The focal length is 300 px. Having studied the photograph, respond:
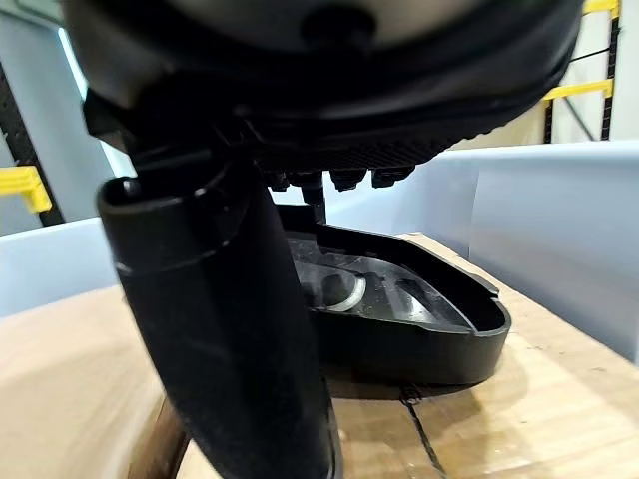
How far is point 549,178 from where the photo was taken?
146mm

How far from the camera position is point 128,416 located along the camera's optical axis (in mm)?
115

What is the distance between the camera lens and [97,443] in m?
0.10

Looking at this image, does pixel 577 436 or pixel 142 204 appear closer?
pixel 142 204

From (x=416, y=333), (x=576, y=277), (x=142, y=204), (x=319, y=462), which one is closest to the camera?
(x=142, y=204)

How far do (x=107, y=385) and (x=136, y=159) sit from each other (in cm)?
12.9

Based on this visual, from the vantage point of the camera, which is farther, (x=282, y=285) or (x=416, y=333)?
(x=416, y=333)

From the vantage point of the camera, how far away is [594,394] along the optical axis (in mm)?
101

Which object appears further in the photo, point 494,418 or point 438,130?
point 494,418

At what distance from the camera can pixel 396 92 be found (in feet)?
0.17

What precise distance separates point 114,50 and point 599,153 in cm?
16.5

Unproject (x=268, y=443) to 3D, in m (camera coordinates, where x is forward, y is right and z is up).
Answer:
(0.062, -0.010, -0.041)

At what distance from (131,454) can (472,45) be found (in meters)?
0.14

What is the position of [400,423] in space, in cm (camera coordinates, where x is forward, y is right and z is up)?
(10.3, 2.9, -6.0)

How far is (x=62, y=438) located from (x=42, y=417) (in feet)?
0.07

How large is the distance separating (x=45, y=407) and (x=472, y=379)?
0.567 feet

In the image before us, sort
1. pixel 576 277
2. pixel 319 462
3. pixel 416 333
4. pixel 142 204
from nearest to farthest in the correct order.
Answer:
pixel 142 204 < pixel 319 462 < pixel 416 333 < pixel 576 277

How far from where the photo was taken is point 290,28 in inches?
1.71

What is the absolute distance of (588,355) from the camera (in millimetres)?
118

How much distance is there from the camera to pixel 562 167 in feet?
0.45

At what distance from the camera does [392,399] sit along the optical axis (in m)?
0.11

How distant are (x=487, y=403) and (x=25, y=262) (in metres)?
0.42

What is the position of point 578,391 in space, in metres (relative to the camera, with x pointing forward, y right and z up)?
(0.103, 0.091, -0.050)
